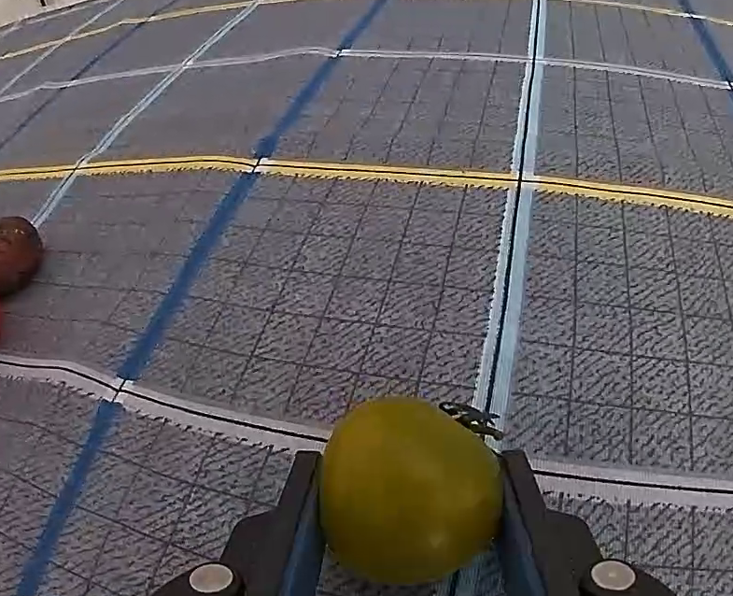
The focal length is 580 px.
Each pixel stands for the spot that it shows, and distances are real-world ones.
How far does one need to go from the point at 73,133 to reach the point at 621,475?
30.9 centimetres

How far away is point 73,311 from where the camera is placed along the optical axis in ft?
0.60

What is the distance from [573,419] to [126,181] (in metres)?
0.20

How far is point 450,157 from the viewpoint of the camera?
21.0 cm

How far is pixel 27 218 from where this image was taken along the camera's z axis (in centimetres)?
23.4

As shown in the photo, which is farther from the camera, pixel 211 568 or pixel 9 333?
pixel 9 333

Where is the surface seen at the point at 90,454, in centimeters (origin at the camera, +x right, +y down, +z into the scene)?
(-7.8, 4.2, 14.3)

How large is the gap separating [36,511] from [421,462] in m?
0.11

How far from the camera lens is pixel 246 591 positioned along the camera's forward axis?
7.2cm

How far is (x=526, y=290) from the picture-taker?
0.528 feet

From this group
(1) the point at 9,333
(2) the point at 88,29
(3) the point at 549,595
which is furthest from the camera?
(2) the point at 88,29

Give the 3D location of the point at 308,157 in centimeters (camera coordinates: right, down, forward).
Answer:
(-2.3, -5.6, 22.3)

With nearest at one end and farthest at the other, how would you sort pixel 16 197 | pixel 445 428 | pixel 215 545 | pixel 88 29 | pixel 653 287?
pixel 445 428
pixel 215 545
pixel 653 287
pixel 16 197
pixel 88 29

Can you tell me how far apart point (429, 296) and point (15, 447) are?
0.443ft

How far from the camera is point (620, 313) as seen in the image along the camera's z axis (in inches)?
5.91

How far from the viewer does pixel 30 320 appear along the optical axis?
0.606 feet

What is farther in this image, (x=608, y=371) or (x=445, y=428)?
(x=608, y=371)

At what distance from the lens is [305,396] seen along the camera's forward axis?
147 millimetres

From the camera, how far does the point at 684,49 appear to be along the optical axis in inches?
10.35

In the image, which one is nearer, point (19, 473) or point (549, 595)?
point (549, 595)

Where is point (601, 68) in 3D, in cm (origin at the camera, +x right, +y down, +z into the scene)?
(11.3, -11.4, 25.0)

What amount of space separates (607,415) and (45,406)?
0.16 metres
